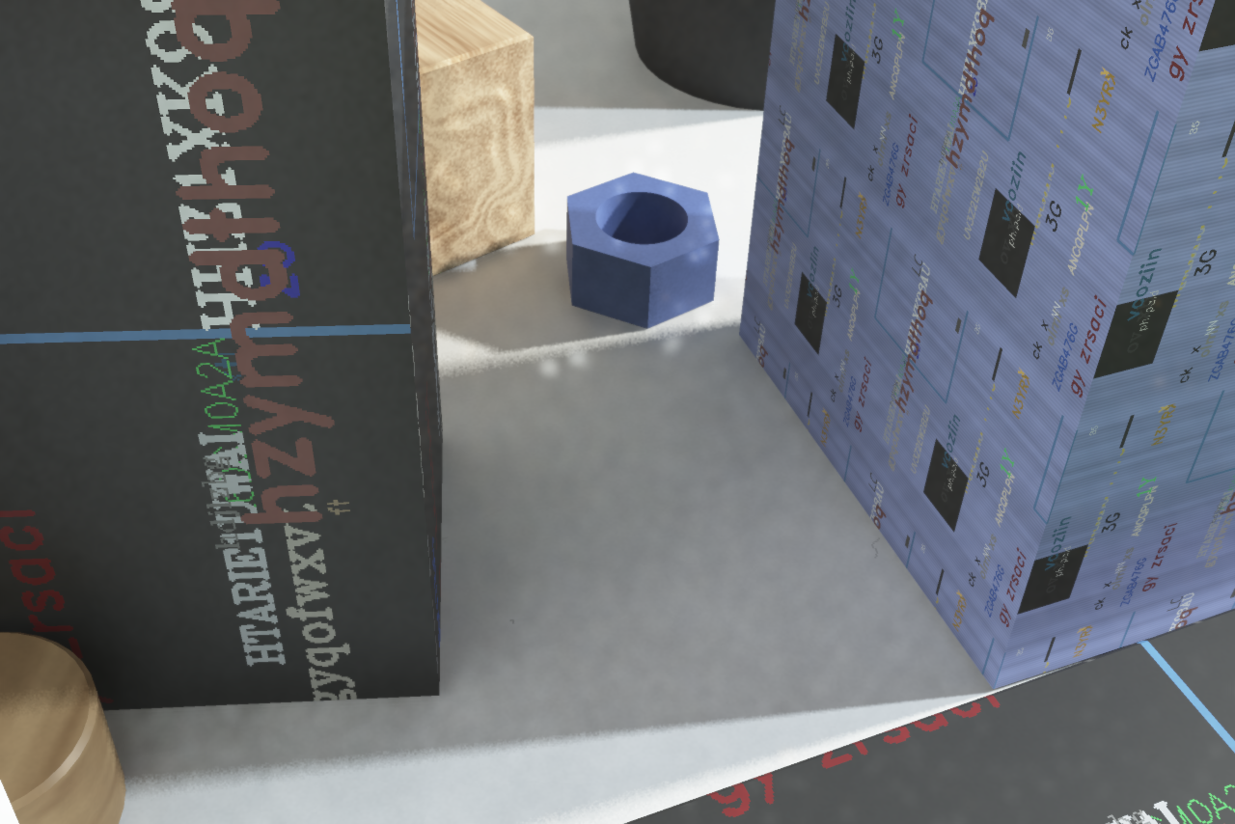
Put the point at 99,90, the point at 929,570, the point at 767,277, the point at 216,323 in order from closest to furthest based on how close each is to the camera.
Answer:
the point at 99,90, the point at 216,323, the point at 929,570, the point at 767,277

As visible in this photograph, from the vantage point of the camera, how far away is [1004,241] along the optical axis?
0.721 feet

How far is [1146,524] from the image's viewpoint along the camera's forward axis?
23.8 centimetres

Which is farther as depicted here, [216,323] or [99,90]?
[216,323]

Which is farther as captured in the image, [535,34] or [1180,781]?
[535,34]

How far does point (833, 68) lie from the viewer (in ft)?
0.84

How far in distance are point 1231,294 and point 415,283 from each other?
4.52 inches

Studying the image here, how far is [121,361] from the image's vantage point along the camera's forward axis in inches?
7.73

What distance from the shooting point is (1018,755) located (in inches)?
7.79

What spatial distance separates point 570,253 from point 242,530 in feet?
0.42

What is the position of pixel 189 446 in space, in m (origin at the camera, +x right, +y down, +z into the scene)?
(-0.060, 0.005, 0.207)

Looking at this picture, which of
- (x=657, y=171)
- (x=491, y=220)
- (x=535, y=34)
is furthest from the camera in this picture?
(x=535, y=34)

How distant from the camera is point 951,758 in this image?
197 mm

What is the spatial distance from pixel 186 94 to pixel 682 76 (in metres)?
0.24

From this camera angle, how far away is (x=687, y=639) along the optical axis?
261 mm

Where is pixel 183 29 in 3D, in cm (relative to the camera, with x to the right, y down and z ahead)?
(-4.9, -4.3, 16.6)

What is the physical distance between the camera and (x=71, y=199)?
179 mm

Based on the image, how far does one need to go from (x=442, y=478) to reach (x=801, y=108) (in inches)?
3.86

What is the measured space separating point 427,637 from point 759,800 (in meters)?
0.07

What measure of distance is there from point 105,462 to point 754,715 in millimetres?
112

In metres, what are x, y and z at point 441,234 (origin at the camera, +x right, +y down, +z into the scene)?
(-0.039, -0.040, 0.331)

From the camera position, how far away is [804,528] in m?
0.28
